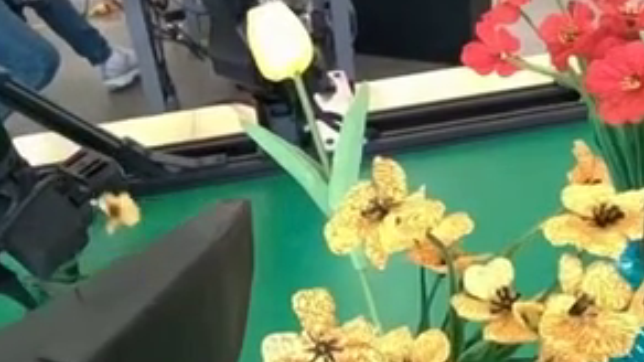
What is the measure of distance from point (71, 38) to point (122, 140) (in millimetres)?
2045

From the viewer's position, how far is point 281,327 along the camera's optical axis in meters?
0.59

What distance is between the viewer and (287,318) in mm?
595

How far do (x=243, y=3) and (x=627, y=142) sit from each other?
1.310 ft

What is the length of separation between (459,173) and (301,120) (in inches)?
6.79

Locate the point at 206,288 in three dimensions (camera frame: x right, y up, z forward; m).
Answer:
(-0.013, -0.012, 0.087)

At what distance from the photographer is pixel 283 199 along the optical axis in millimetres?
736

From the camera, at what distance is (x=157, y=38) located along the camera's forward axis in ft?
7.10

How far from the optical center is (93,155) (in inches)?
30.08

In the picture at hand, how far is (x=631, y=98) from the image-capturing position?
0.958ft

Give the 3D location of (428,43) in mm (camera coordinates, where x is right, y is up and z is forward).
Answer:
(442, 569, 2884)

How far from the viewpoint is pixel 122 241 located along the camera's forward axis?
0.71 metres

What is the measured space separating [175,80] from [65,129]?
193.4 cm

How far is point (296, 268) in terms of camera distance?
2.118ft

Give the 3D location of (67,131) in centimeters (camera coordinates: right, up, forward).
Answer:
(-25.6, 5.2, 74.1)

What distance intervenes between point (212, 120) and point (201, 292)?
824 millimetres

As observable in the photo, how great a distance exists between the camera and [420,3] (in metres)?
2.82

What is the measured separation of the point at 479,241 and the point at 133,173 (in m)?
0.38
